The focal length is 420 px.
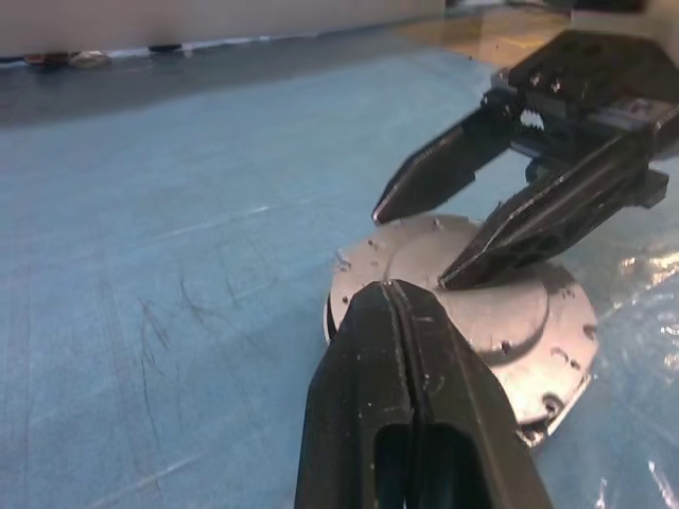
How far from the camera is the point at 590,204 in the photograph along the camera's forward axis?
0.416 ft

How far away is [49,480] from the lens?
5.56 inches

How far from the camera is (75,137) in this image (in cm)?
37.8

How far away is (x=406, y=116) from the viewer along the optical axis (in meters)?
0.384

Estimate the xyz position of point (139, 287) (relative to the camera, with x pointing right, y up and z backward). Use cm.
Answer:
(-10.7, -1.5, -21.6)

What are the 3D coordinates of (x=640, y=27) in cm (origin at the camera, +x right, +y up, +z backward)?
(10.4, 8.2, -14.2)

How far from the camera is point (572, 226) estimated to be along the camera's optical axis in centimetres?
12.7

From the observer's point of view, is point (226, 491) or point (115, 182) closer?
point (226, 491)

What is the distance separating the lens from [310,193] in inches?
11.20

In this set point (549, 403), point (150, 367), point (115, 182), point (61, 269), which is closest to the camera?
point (549, 403)

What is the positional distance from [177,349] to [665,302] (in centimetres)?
22.7

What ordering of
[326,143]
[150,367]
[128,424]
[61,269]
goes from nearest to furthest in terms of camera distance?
[128,424]
[150,367]
[61,269]
[326,143]

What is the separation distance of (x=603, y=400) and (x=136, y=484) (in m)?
0.172

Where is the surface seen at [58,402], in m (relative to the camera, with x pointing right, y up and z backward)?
(-0.115, -0.058, -0.165)

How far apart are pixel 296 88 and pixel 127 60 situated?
30.1cm

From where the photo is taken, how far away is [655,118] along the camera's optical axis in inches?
5.00

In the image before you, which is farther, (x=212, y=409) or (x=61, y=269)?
(x=61, y=269)

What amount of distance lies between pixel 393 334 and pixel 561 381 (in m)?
0.076

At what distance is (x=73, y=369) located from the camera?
0.177 m

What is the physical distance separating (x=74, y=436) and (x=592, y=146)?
0.221 meters

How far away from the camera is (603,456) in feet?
0.454

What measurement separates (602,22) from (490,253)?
10.0cm

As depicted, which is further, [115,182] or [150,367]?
[115,182]
